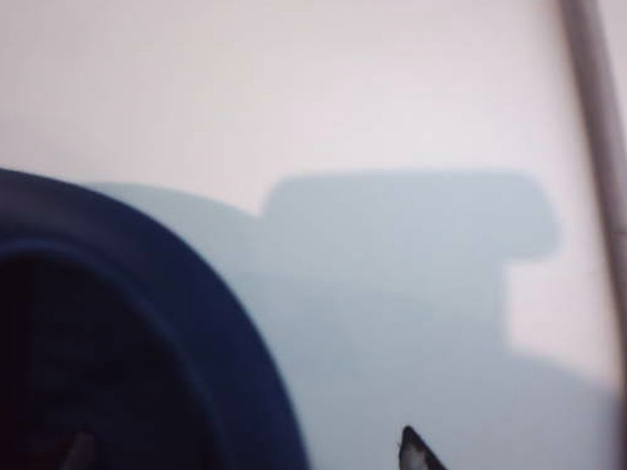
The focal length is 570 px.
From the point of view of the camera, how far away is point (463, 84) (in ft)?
0.557

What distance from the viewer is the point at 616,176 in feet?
0.500

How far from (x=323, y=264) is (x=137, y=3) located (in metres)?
0.122

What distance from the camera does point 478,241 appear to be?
0.158 meters

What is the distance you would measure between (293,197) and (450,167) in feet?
0.155

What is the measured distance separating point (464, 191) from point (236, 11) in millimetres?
101

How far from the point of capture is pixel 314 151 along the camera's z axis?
17.5 cm

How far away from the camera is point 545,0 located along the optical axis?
0.559ft

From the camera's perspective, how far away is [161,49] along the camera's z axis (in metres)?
0.198

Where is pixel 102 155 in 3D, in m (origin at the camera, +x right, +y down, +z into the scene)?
(-0.072, -0.027, 0.192)

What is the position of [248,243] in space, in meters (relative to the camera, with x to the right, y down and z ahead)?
(-0.020, 0.003, 0.172)

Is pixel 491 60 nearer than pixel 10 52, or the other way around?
pixel 491 60

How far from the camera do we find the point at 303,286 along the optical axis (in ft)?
0.542

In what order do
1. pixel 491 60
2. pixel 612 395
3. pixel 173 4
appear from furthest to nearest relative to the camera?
1. pixel 173 4
2. pixel 491 60
3. pixel 612 395

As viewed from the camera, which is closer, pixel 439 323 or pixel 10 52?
pixel 439 323

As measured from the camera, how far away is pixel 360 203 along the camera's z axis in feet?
0.550

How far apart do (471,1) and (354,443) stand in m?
0.135

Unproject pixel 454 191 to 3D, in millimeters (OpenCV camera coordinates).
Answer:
(40, -12, 162)

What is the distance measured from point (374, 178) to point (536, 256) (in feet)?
0.162

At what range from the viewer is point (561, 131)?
0.524ft

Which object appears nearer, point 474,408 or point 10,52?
point 474,408

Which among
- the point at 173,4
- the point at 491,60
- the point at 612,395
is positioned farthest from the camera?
the point at 173,4

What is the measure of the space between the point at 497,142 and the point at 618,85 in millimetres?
36
